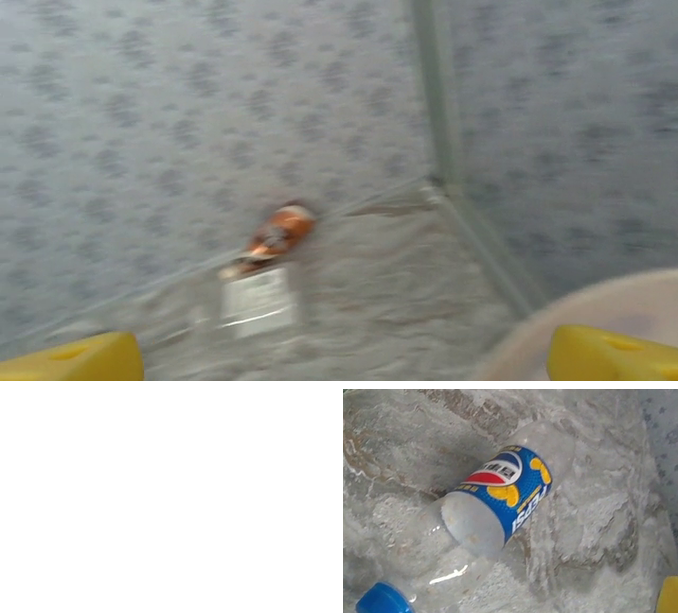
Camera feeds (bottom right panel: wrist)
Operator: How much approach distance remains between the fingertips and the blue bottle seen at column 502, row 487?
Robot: 0.150 m.
